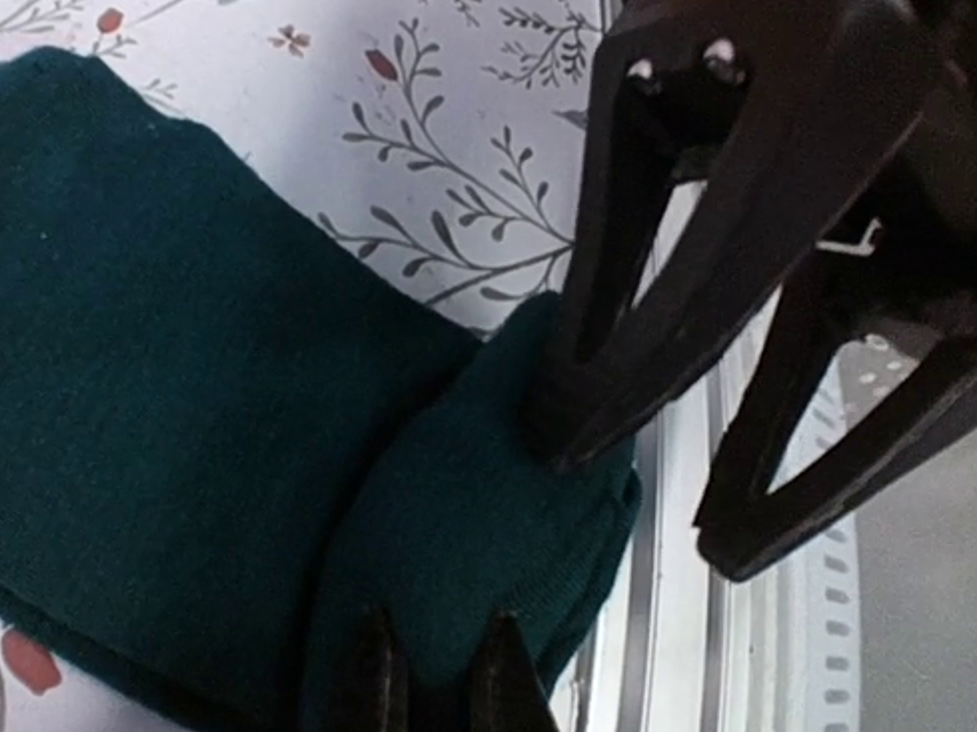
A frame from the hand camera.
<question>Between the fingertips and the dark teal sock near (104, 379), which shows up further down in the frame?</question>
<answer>In the frame, the fingertips appear further down.</answer>
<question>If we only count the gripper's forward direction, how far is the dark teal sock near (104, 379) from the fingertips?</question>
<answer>17 mm.</answer>
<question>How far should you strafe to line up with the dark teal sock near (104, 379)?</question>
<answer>Roughly 50 mm to the left.</answer>
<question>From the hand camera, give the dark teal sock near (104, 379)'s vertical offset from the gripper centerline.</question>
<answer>That's 36 mm up, gripper frame.</answer>
